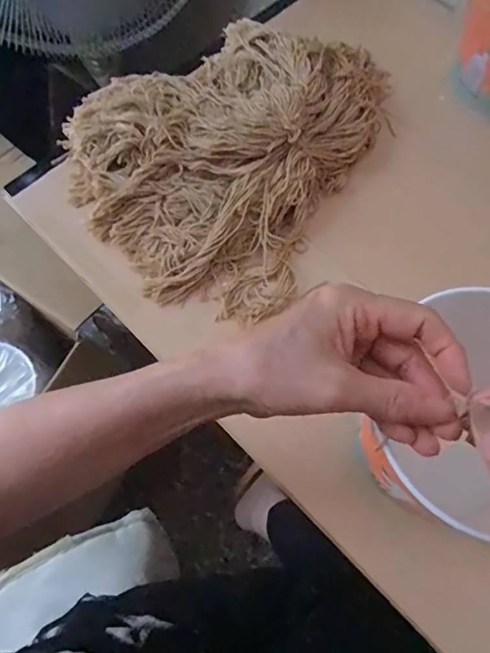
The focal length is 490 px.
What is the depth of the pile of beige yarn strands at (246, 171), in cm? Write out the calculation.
Opposite edges: (62, 128), (381, 128)
Physical size ≈ 34.1 cm
Apparent size = 381 − 62 = 319 px
Depth = focal length × physical size ÷ apparent size = 490 × 34.1 ÷ 319 = 52.4 cm
